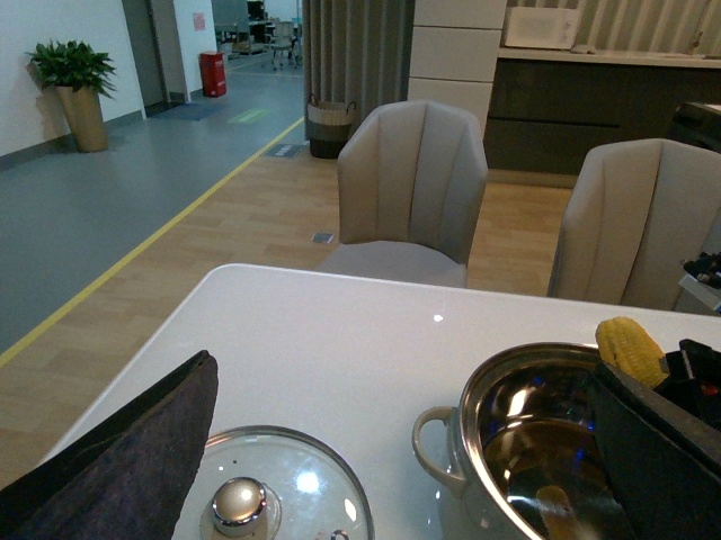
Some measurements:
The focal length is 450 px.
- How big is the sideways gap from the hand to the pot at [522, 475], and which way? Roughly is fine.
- Best guess: 145 millimetres right.
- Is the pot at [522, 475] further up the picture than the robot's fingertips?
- No.
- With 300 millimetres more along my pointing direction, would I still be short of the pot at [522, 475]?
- no
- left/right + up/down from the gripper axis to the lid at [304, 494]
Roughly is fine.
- The sideways and vertical offset from the gripper's axis to the lid at [304, 494] is 64 millimetres left and 344 millimetres down.
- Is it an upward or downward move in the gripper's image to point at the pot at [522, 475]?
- In the picture, down.
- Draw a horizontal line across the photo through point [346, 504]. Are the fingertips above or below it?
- In the photo, the fingertips are above point [346, 504].
